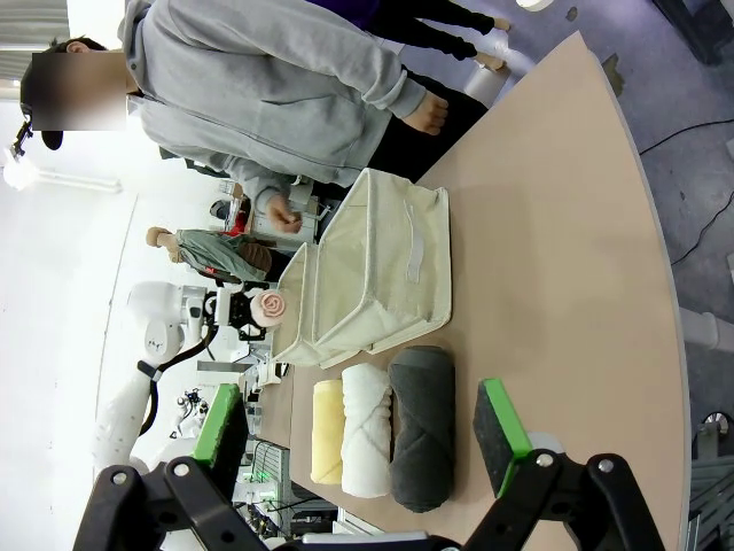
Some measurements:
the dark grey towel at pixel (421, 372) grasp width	6.8cm
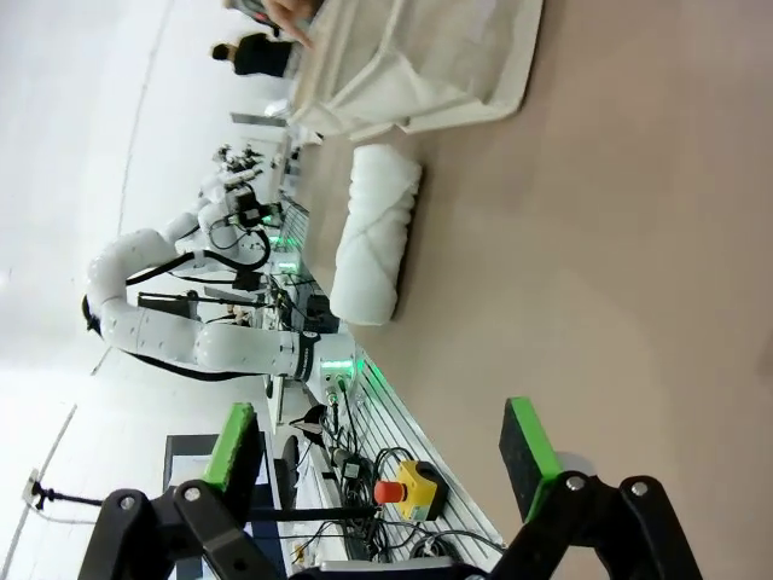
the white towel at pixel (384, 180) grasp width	7.5cm
